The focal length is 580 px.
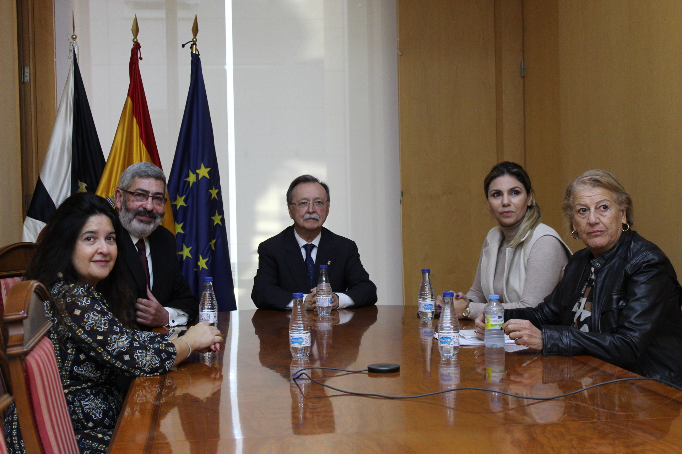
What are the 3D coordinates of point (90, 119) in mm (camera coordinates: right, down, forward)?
(-1719, -741, 3967)

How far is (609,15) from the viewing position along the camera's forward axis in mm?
3682

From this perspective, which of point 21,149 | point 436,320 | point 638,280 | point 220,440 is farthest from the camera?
point 21,149

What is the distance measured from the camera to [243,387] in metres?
1.59

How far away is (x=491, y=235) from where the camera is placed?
3029mm

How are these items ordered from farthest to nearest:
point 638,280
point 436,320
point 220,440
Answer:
point 436,320 → point 638,280 → point 220,440

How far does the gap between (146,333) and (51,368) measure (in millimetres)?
682

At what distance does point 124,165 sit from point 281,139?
149cm

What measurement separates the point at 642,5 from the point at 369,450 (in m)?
3.24

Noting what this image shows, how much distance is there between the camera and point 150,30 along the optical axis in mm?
4730

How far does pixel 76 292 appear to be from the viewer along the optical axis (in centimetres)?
175

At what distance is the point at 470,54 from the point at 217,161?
7.76 feet

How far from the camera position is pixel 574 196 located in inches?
89.7

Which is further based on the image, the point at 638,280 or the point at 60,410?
the point at 638,280

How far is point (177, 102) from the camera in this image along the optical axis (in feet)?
15.6

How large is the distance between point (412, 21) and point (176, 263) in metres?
3.04

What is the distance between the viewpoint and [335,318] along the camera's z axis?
279cm

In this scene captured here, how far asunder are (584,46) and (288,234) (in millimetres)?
2452

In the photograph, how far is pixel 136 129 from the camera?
3.93m

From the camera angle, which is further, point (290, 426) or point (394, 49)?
point (394, 49)

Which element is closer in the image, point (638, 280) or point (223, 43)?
point (638, 280)

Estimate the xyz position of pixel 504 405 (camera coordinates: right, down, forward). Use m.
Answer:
(0.39, 0.42, 1.37)

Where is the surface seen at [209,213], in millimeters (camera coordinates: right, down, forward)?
(-914, -95, 4008)
